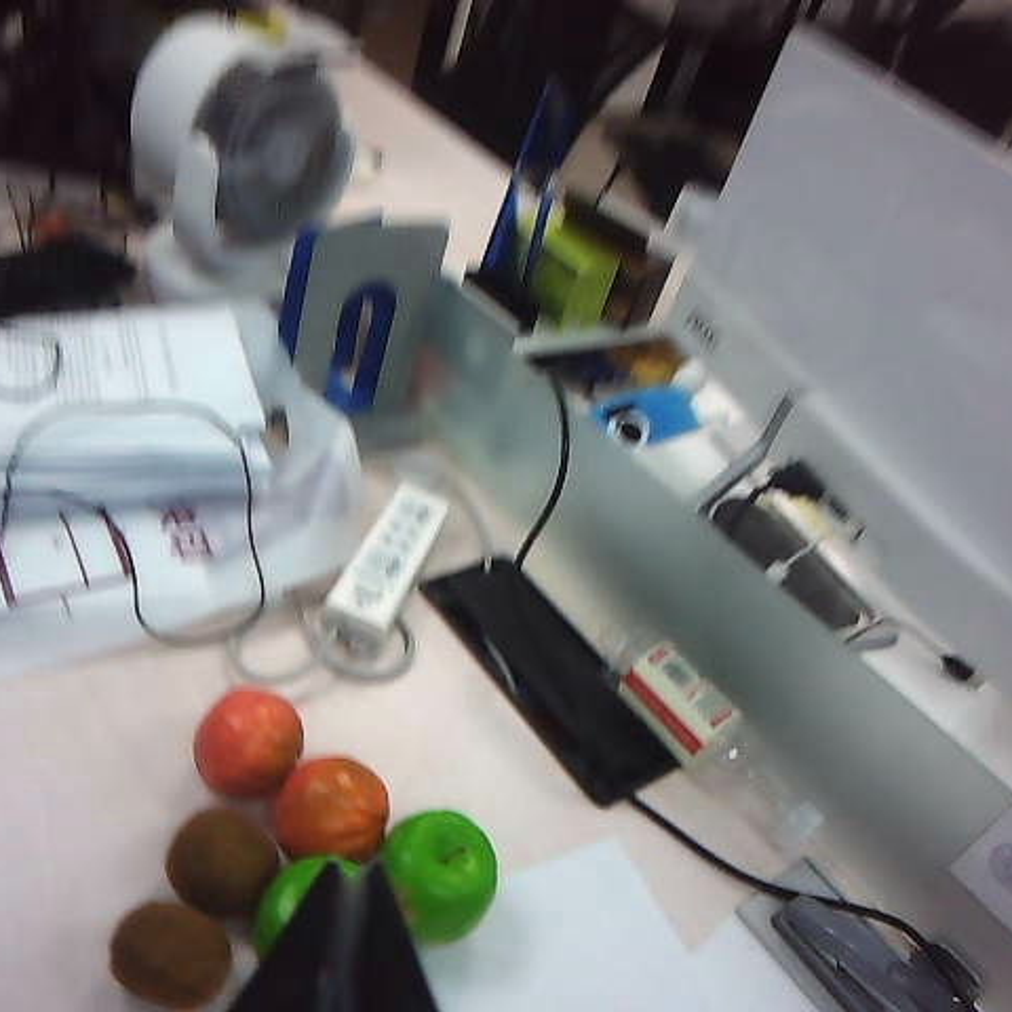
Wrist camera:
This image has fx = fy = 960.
Query: Width of the power strip please. I need it in centimetres. Roughly is fine.
Result: 6
